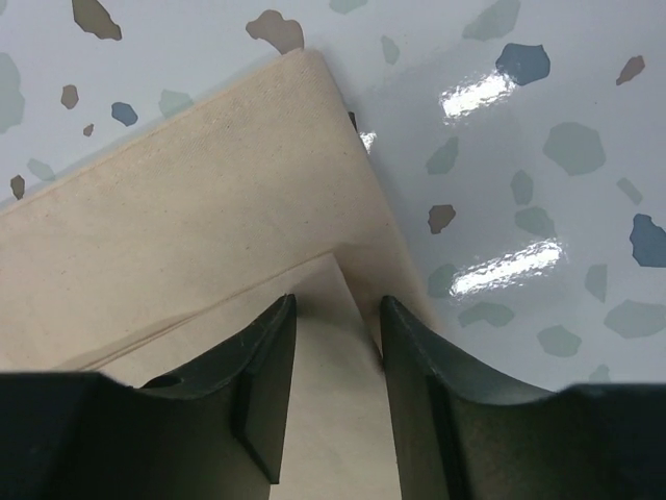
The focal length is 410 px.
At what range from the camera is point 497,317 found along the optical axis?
5.92 inches

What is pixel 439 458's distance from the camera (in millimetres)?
62

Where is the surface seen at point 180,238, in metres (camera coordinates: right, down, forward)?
(-0.061, -0.007, 0.155)

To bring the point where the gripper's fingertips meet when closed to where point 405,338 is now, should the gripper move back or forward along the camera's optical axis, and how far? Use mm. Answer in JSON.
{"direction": "back", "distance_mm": 47}

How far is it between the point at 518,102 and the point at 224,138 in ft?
0.32

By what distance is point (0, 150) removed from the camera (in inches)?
6.04

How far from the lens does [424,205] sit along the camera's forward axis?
5.56 inches

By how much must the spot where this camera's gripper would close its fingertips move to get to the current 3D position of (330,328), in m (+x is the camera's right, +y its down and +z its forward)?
(-0.003, 0.009, 0.006)

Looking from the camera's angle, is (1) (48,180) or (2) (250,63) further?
(1) (48,180)

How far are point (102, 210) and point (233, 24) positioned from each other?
0.08 metres

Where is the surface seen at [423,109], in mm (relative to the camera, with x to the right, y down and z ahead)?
(26, -47, 132)

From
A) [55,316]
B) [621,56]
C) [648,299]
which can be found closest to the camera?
[621,56]

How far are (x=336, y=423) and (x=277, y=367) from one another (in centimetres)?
7.8

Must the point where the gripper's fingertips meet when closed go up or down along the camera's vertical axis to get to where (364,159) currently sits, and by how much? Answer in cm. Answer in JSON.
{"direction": "up", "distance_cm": 5.1}

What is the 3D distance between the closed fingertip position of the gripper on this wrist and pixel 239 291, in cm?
4.0

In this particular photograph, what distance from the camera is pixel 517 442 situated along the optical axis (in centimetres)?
4.3

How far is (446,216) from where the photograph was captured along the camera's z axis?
0.14 meters

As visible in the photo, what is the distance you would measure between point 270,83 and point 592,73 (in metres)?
0.10

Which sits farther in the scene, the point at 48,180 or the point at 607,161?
the point at 48,180

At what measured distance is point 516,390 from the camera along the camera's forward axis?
1.56 inches

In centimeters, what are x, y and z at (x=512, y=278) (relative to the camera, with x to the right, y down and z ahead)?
(6.1, 0.8, 14.5)

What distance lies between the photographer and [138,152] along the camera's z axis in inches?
5.79

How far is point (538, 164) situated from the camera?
5.23 inches

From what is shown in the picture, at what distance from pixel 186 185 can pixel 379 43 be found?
8.2cm

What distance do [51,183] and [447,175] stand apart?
148 mm

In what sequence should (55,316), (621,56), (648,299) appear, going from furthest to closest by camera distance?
(55,316) > (648,299) > (621,56)

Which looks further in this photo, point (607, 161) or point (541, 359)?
point (541, 359)
